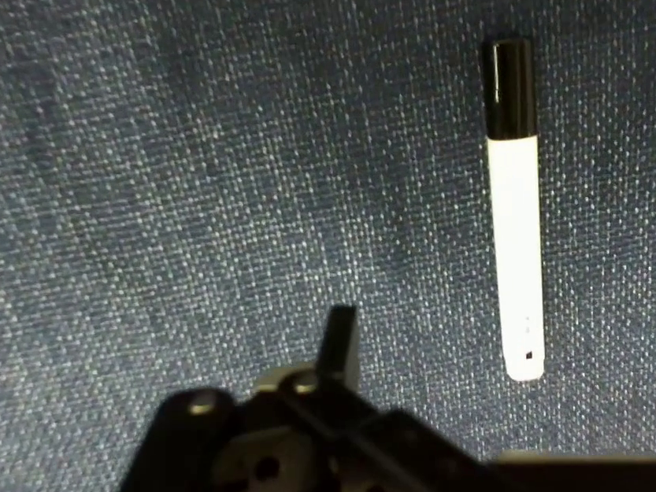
Please determine whether the black marker near column 517, row 236 is closer to the camera than the spot at column 150, row 377. (Y/N)
Y
Compute the norm of the vector from the spot at column 153, row 38 to the black marker near column 517, row 236. [inches]
5.8 inches
Estimate the distance from the camera to the spot at column 194, row 411. [inches]
4.2 inches
Is the spot at column 153, row 38 nearer than 20 inches to the camera or not? (Y/N)
Y
the spot at column 454, row 52 or the spot at column 288, row 345 nearer to camera
The spot at column 454, row 52
